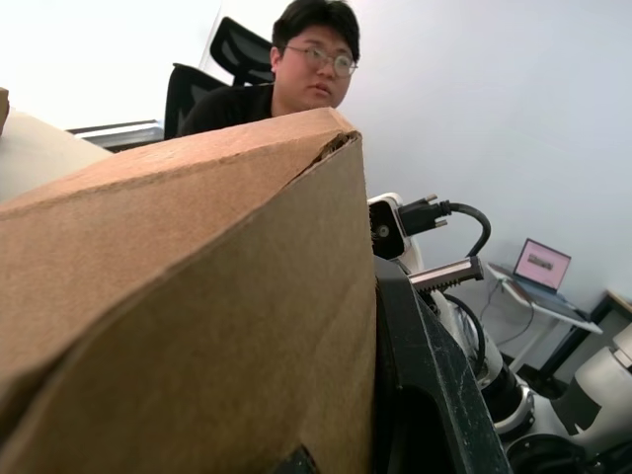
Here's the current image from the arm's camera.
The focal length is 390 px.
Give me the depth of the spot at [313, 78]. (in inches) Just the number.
34.2
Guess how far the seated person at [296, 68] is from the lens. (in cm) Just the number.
86.8
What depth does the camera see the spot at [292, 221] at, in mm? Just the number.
58
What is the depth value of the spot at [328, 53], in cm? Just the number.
85.6
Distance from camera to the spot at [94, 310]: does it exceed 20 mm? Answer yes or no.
Yes.
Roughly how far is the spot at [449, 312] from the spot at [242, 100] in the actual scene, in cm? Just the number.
76.6
